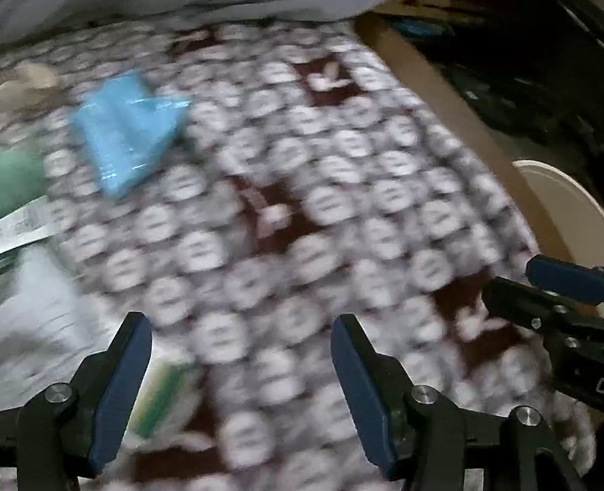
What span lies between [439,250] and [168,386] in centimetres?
17.4

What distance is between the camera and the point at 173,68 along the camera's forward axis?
293 mm

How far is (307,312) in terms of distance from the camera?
0.196 meters

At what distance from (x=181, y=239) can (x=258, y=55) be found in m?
0.188

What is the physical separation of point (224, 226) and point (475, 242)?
16.2 cm

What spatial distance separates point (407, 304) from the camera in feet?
0.685

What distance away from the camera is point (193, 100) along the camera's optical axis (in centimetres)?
27.3

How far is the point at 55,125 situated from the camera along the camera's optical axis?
0.270 metres

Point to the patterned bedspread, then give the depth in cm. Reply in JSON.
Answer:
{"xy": [307, 212], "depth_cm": 22.8}

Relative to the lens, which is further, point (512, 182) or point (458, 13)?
point (458, 13)

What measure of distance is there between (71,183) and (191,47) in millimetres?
174

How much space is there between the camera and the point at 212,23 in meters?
0.328

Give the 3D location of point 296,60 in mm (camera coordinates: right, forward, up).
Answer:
(-1, 304, 162)

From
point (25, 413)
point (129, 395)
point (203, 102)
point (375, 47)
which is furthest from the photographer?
point (375, 47)

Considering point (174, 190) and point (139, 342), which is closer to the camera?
point (139, 342)

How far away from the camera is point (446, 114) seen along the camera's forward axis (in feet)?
1.013

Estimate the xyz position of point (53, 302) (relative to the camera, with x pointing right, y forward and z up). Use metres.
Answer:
(-0.113, 0.144, -0.028)

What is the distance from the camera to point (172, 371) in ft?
0.505
